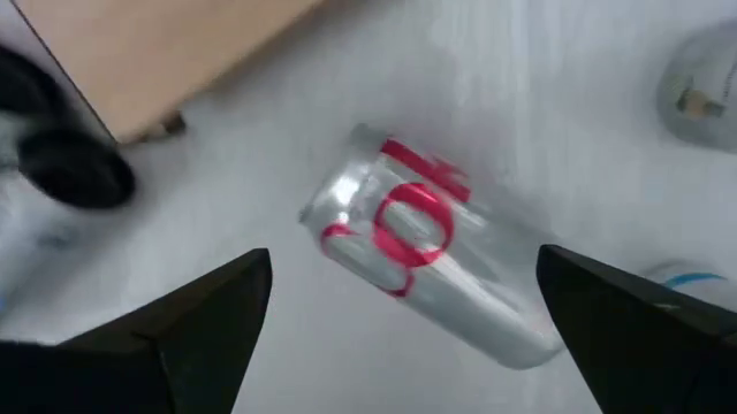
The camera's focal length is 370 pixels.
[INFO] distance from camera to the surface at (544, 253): 10.3 cm
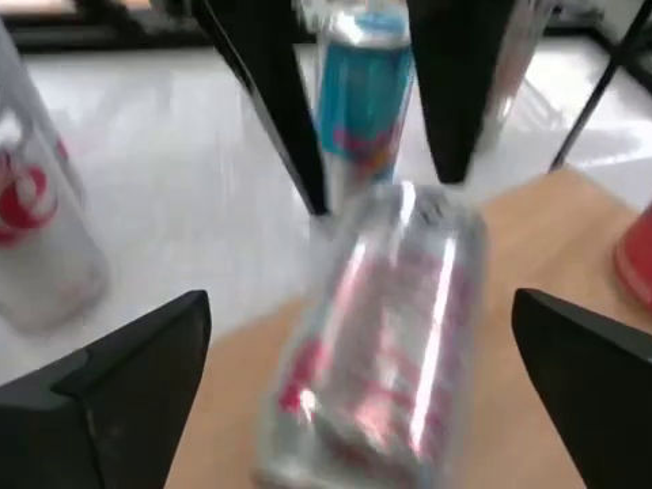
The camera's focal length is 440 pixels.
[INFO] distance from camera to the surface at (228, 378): 18.5 cm
